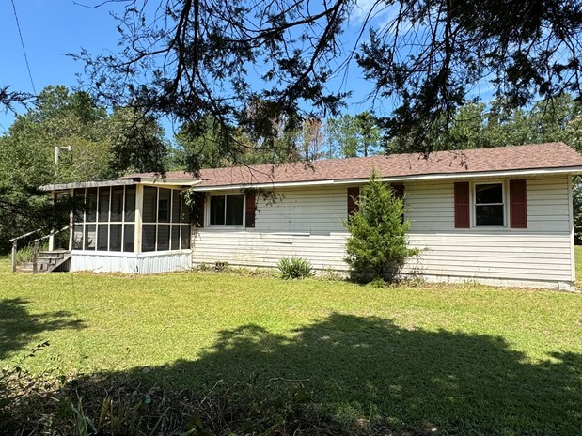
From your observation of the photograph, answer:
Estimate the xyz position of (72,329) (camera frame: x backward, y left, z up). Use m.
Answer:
(-6.23, 3.38, -1.72)

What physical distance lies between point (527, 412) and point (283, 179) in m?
9.98

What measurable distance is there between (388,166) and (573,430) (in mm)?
9176

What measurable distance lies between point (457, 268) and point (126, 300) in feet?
27.0

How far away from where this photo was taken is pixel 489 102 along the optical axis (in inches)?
137

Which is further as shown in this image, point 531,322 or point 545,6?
point 531,322

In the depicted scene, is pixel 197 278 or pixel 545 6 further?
pixel 197 278

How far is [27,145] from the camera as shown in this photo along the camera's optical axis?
770 inches

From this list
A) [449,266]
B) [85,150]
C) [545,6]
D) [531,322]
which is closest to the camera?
[545,6]

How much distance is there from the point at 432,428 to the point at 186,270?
1201 centimetres

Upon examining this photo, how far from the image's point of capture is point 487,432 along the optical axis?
3.05m

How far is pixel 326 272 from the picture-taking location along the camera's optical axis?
476 inches

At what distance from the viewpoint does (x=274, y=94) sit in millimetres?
3350

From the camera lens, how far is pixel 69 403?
2311 mm

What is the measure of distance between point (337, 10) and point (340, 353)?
12.8ft

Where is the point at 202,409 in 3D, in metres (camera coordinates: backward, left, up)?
(-2.63, 0.58, -1.26)

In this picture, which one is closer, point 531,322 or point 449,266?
point 531,322

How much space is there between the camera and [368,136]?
3942 mm

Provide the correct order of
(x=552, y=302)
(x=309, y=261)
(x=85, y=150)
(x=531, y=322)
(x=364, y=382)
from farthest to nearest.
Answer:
1. (x=85, y=150)
2. (x=309, y=261)
3. (x=552, y=302)
4. (x=531, y=322)
5. (x=364, y=382)

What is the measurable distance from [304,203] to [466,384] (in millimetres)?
9061

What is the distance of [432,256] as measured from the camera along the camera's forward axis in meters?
10.7

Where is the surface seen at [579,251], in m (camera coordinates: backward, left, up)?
(-19.15, -14.44, -1.64)

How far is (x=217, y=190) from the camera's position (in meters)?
13.7
